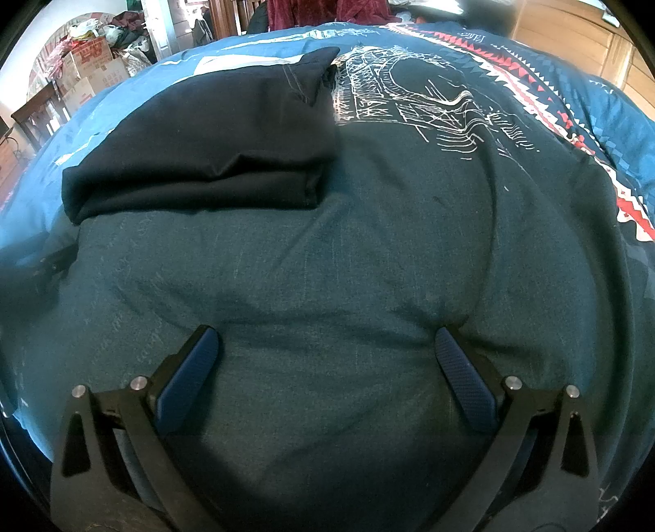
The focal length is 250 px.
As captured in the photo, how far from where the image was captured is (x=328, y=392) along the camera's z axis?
0.091 meters

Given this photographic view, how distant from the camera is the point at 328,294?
109 mm

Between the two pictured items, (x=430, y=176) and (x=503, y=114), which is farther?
(x=503, y=114)

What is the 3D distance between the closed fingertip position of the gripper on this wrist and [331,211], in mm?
63

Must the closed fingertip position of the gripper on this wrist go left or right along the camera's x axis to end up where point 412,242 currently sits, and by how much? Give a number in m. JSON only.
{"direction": "right", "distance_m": 0.041}

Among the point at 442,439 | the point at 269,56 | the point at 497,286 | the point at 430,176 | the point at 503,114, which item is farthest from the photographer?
the point at 269,56

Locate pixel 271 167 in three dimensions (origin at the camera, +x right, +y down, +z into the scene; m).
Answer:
(-0.031, -0.054, 0.136)

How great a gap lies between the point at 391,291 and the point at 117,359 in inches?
5.89

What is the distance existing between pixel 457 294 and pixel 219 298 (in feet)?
0.366

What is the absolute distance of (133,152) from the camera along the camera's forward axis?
5.51 inches

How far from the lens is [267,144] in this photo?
14.1 centimetres

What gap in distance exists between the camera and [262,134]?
147 mm

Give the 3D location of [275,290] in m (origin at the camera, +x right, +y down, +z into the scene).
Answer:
(-0.022, 0.013, 0.113)

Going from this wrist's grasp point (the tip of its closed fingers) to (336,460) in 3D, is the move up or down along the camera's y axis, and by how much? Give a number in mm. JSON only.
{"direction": "down", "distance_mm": 40}

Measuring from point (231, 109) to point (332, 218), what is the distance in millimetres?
133

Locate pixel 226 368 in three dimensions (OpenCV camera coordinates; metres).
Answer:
(-0.043, 0.047, 0.098)

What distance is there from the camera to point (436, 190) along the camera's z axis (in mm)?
128

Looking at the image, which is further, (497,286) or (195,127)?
(195,127)

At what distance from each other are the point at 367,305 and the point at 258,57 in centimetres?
41.5

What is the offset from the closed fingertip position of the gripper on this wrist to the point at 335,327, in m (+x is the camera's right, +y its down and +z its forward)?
(0.004, -0.009, -0.026)

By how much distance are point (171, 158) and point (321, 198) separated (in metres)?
0.108

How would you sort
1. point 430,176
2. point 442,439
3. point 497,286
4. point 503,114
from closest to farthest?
1. point 442,439
2. point 497,286
3. point 430,176
4. point 503,114

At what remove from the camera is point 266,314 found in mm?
108

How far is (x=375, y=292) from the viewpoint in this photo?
10.7 centimetres

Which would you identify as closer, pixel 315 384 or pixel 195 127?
pixel 315 384

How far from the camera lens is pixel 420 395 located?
0.086m

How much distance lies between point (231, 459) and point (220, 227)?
0.118m
